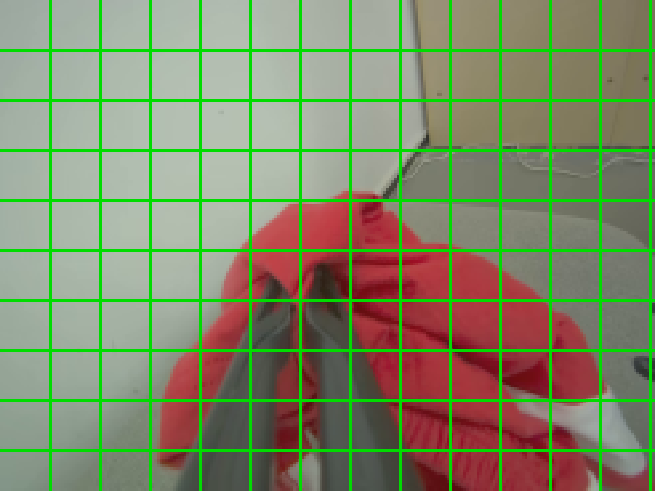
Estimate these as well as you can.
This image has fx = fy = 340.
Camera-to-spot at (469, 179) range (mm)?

about 1278 millimetres

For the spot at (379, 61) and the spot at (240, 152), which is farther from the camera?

the spot at (379, 61)

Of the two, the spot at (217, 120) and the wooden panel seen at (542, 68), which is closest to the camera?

the spot at (217, 120)

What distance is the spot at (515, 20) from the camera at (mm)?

about 966 millimetres

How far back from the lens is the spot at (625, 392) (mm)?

about 301 millimetres

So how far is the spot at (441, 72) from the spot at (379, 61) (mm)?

about 338 millimetres

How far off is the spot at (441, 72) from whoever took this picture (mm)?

about 1169 millimetres

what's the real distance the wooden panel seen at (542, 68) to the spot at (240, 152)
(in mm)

about 969 millimetres

